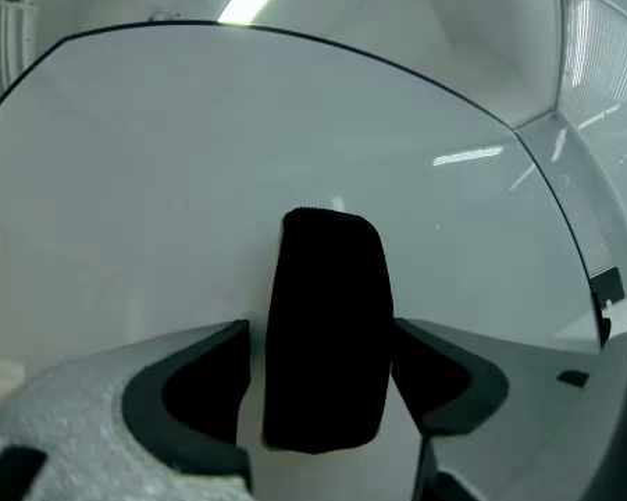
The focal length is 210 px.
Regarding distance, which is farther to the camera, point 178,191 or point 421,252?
point 421,252

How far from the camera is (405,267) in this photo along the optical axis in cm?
13.8

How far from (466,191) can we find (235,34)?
370 millimetres

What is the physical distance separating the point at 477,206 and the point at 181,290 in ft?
0.909

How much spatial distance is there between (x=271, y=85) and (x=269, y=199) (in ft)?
0.446

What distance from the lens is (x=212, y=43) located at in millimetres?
171

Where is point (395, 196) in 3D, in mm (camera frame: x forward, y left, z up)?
(158, -66, 42)

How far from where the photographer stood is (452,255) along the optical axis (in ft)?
0.513

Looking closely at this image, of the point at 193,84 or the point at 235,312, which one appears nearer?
the point at 235,312

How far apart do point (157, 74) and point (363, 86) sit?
0.238 m

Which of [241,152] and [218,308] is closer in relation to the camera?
[218,308]

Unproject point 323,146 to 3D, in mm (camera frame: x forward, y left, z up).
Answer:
(154, -7, 83)

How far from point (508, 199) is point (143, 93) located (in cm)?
45.6

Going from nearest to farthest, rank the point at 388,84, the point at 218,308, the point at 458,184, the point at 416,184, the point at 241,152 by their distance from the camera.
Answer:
the point at 218,308
the point at 241,152
the point at 416,184
the point at 458,184
the point at 388,84

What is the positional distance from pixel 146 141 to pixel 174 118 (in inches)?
1.14

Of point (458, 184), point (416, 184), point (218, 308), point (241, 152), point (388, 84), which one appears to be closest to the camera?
point (218, 308)

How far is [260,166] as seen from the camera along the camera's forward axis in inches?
5.19

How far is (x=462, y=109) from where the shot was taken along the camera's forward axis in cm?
31.8

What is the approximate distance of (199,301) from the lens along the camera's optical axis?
0.320ft

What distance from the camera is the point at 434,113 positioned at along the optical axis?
0.830 feet

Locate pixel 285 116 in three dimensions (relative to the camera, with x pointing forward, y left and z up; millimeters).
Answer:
(156, 25, 114)

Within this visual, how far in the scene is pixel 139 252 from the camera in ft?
0.310

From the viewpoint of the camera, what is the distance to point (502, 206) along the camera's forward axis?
0.218 meters
